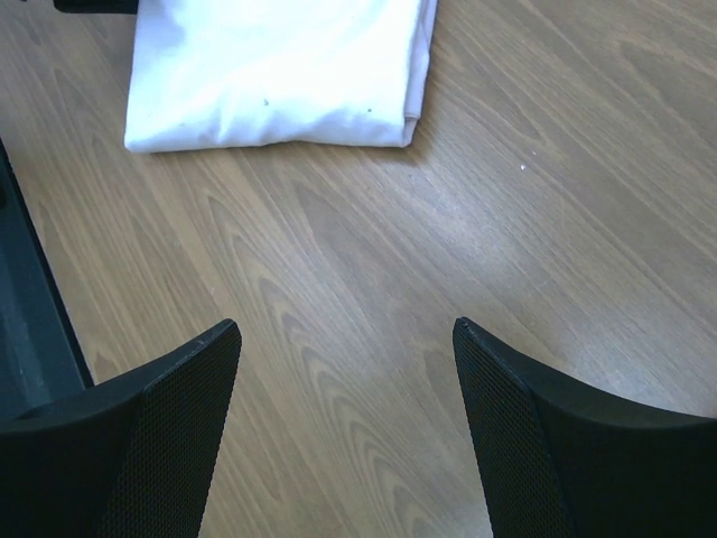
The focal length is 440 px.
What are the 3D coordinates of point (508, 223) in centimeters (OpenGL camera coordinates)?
(9.1, 3.0, -27.4)

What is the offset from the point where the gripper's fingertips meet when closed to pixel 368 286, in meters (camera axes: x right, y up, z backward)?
(0.010, 0.009, -0.153)

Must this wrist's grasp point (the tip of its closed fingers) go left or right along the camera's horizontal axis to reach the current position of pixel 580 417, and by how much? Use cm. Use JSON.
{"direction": "right", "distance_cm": 4.0}

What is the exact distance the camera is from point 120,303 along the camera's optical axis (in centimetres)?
38.8

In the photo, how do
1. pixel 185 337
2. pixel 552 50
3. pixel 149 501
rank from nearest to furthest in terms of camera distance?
1. pixel 149 501
2. pixel 552 50
3. pixel 185 337

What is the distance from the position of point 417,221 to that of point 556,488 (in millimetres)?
235

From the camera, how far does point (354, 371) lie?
11.63 inches

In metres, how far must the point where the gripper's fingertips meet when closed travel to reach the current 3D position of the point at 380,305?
0.148

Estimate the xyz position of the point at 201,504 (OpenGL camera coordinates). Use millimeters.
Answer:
(-42, -61, -113)

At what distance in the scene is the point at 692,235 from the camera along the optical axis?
23.6cm

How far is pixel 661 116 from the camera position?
0.251m

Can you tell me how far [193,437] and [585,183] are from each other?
25.0cm

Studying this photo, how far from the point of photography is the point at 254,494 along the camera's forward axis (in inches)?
12.13

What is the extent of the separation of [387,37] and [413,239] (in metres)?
0.140

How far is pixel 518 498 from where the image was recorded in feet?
0.294

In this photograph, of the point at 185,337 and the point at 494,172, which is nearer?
the point at 494,172

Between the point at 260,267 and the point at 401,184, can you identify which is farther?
the point at 260,267

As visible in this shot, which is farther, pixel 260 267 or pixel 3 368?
pixel 3 368

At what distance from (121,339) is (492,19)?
0.387 metres

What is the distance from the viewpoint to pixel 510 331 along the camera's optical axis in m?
0.263

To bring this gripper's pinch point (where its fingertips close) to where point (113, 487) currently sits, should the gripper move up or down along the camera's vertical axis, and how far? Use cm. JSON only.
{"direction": "down", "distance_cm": 1.7}

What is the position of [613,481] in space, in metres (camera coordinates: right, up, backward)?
(0.032, -0.027, -0.055)

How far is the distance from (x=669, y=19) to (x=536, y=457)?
0.973 feet

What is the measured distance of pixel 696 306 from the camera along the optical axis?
0.754 feet

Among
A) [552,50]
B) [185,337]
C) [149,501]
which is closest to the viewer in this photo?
[149,501]

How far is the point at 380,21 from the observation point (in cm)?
30.6

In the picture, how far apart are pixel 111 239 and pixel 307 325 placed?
0.225 m
